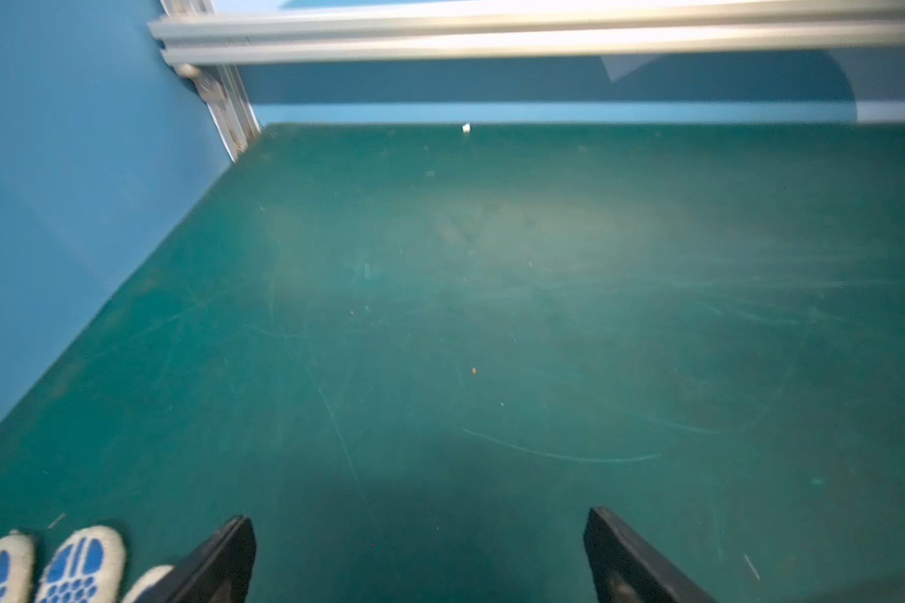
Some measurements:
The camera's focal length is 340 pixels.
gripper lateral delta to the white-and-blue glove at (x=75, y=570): Left 5 inches.
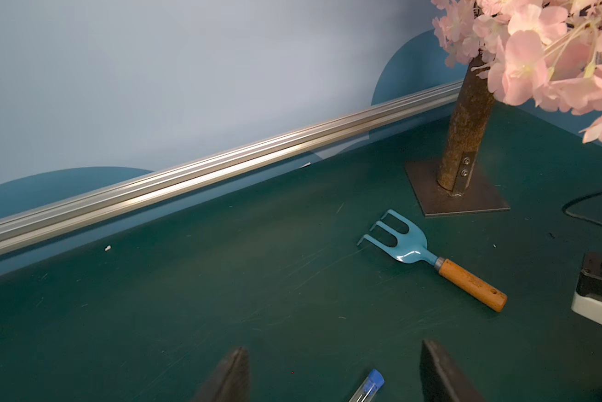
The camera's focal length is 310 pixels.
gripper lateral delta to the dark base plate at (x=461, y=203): Right 8 inches.
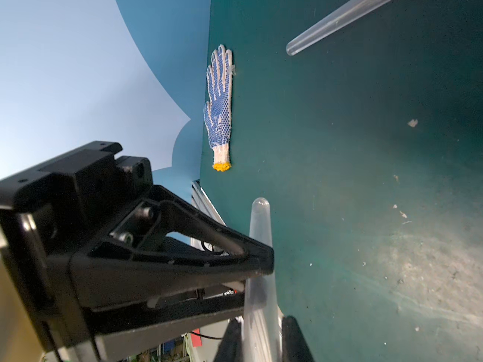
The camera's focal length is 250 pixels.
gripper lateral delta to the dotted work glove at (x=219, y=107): Left 3 inches.
